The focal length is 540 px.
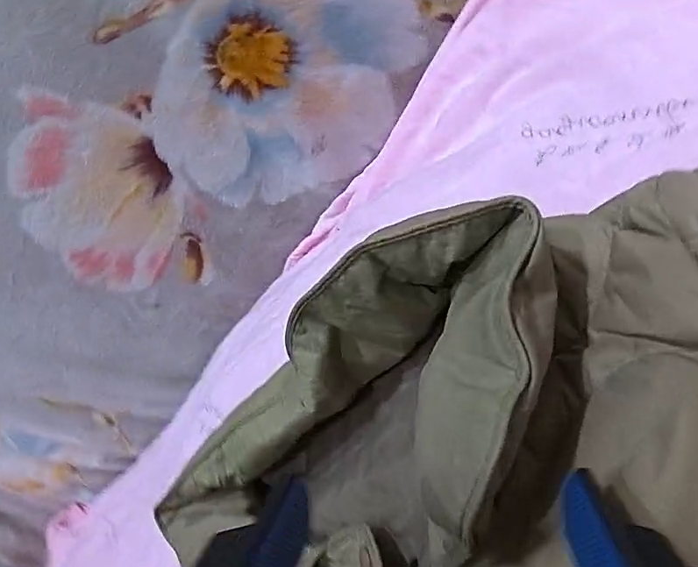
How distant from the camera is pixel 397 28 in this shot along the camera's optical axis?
36.9 cm

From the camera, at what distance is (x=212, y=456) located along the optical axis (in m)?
0.24

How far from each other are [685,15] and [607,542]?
25.0cm

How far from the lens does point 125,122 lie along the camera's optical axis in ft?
1.25

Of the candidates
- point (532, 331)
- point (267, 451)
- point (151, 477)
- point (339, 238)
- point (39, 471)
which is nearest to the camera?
point (532, 331)

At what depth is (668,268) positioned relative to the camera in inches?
5.39

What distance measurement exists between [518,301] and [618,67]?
16.9 cm

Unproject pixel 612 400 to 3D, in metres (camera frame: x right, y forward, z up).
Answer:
(0.074, 0.137, -0.032)

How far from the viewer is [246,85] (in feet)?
1.25

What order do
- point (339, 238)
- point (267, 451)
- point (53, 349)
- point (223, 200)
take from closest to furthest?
point (267, 451) < point (339, 238) < point (223, 200) < point (53, 349)

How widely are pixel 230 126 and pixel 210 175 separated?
0.05m

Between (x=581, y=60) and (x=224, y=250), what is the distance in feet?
1.12

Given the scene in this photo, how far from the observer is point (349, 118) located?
16.34 inches

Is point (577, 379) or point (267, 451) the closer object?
point (577, 379)

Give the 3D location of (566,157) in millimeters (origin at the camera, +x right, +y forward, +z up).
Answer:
(100, 236, 62)

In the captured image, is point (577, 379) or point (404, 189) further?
point (404, 189)

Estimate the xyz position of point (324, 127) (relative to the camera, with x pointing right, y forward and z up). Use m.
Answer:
(-0.021, 0.417, 0.124)

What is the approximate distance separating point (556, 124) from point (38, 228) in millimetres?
419

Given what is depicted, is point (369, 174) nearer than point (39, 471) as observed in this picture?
Yes

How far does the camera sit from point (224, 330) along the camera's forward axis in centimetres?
54.8

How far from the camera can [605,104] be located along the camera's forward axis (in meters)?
0.23

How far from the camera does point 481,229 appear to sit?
166 mm
